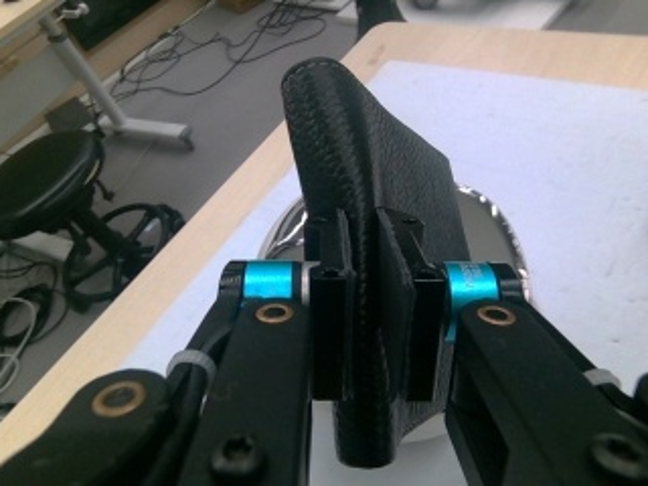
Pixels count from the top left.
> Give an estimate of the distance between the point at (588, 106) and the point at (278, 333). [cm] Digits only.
38.2
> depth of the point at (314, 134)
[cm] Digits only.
11.9
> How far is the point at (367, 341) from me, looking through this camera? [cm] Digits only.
10.3
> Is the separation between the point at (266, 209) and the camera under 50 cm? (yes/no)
Yes
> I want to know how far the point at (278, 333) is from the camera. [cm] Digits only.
7.0
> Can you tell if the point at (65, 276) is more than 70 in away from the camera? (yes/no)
No
